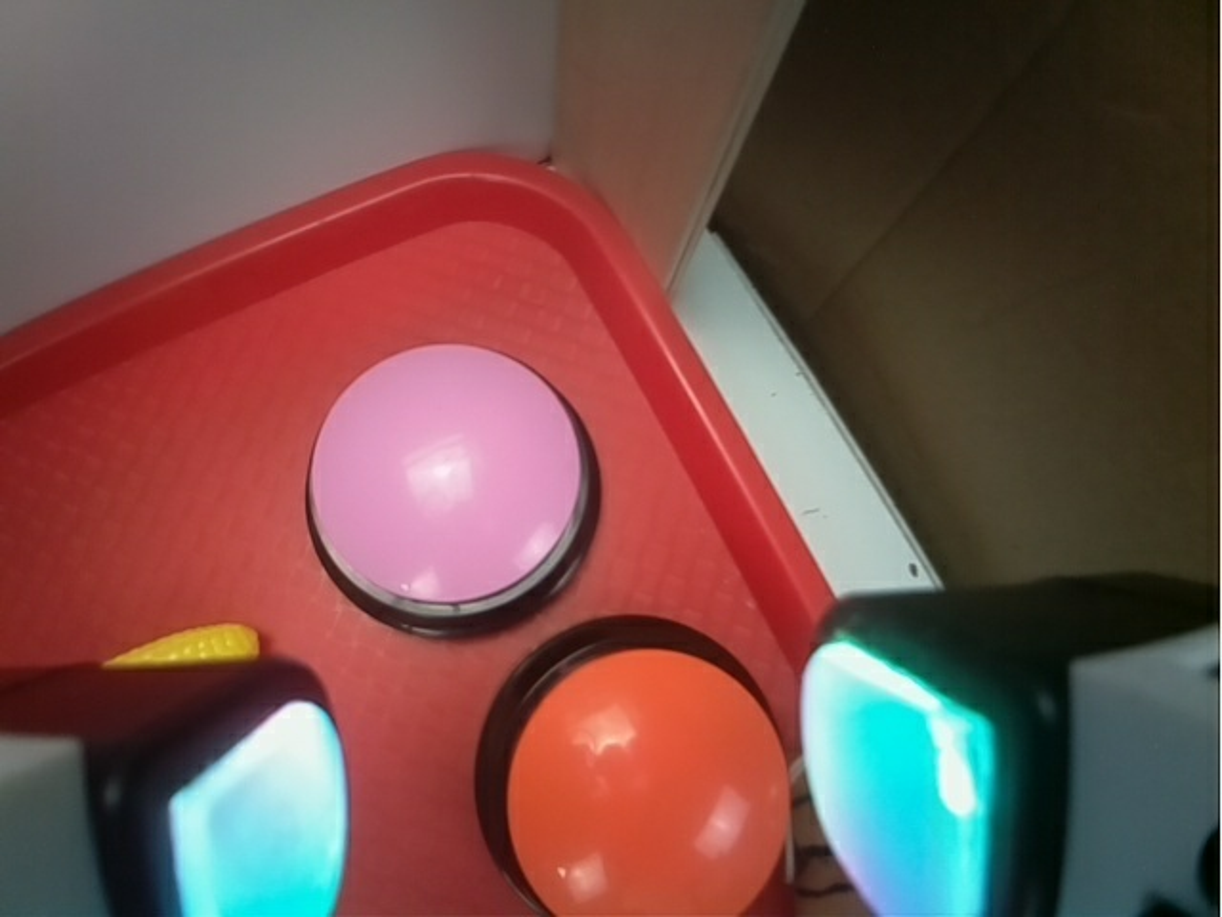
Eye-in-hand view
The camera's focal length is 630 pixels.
Q1. distance from camera to the orange button at (644, 784)?
(a) 17 inches (b) 6 inches (c) 10 inches
A1. b

Q2. How far should the jaws open to grab the pink button at (445, 478)?
(a) 3 inches (b) 1 inch (c) 2 inches
A2. a

Q3. ok so the red tray and the pink button at (445, 478), which one is further away from the camera in this shot
(a) the pink button (b) the red tray
A3. b

